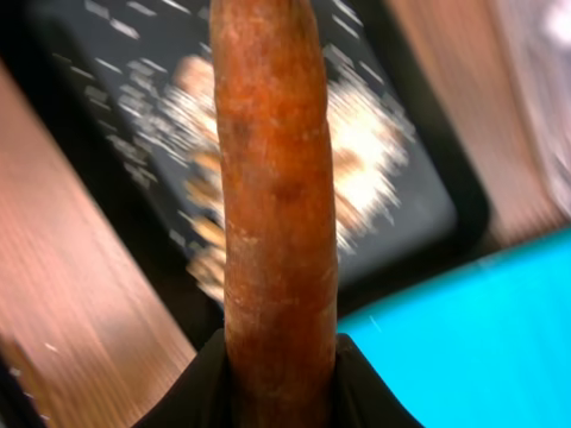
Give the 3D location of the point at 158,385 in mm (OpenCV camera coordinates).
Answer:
(-95, 130, 288)

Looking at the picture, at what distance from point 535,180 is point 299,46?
0.711ft

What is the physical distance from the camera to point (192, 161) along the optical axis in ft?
0.797

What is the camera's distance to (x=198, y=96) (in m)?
0.234

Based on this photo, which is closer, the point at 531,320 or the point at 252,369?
the point at 252,369

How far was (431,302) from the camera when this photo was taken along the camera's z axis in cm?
25.1

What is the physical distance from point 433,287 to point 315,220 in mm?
199

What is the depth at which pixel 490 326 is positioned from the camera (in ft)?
0.823

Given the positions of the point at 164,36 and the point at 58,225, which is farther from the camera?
the point at 58,225

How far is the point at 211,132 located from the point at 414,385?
0.218m

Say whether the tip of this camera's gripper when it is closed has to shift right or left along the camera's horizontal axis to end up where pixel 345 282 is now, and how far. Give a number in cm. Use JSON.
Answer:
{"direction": "right", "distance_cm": 4.1}

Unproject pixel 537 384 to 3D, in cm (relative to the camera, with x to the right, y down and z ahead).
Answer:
(16.8, 11.4, 25.7)

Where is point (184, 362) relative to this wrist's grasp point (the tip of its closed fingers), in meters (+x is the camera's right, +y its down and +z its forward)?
(-0.072, 0.074, 0.186)

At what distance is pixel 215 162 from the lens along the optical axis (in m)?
0.242

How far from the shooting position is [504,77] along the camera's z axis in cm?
22.2

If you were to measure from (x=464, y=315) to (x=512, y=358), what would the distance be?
0.147 ft

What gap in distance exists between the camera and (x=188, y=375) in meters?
0.070

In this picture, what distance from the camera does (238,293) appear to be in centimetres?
7.9

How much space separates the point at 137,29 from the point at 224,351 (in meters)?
0.219

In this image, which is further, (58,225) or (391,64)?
(58,225)

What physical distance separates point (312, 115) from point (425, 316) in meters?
0.216

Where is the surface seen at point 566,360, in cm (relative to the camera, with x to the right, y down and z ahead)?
(18.4, 9.6, 25.2)

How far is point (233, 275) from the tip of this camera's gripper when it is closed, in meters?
0.028

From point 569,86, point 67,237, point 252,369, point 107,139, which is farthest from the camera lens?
point 67,237

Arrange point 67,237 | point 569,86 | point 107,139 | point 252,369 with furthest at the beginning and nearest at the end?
point 67,237, point 107,139, point 569,86, point 252,369

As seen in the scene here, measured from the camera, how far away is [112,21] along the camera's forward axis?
0.231 m

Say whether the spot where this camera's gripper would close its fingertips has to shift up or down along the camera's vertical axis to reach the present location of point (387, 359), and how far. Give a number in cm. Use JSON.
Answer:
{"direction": "down", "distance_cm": 6.5}
